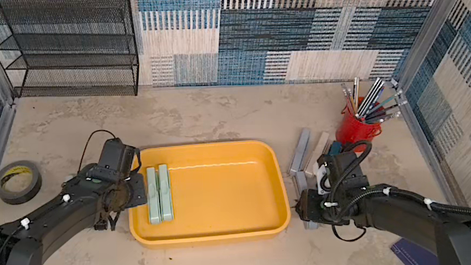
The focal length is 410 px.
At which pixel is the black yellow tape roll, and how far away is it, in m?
(17, 183), 1.031 m
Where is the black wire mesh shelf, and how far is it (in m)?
(50, 34), 1.110 m
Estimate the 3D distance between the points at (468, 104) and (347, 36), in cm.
34.5
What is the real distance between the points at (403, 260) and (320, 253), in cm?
17.5
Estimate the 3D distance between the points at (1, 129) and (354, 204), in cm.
97.8
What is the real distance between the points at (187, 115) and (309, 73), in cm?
40.1
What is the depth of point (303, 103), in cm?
119.9
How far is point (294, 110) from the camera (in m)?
1.191
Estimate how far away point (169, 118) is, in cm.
116.1
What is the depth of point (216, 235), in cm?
90.2
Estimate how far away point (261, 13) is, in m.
1.085
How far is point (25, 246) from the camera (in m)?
0.472
